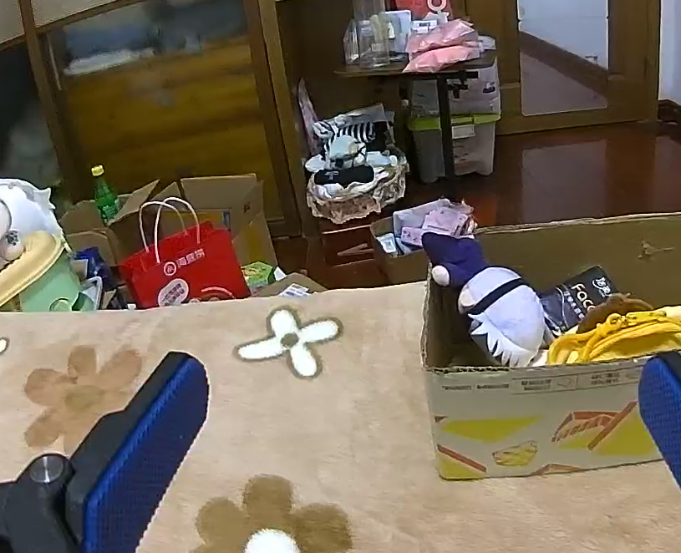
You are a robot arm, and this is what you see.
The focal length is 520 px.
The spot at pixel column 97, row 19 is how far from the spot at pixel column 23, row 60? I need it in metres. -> 0.30 m
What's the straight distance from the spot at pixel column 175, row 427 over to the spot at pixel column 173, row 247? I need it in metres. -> 0.94 m
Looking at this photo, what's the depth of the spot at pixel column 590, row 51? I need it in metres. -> 1.80 m
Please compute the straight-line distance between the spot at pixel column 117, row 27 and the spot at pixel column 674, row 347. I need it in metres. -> 1.54 m
